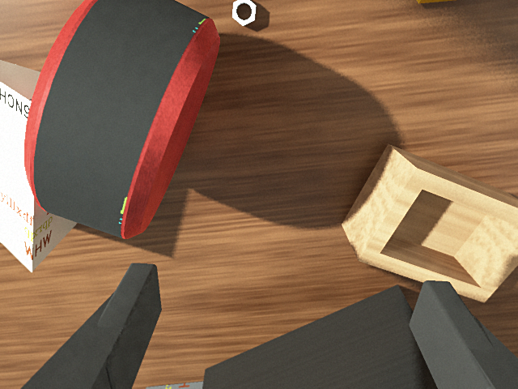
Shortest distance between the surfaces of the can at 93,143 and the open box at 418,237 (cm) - 9.5 cm
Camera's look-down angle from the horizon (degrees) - 64 deg
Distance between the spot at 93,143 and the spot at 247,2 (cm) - 9.6 cm
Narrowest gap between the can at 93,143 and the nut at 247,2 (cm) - 1.7 cm
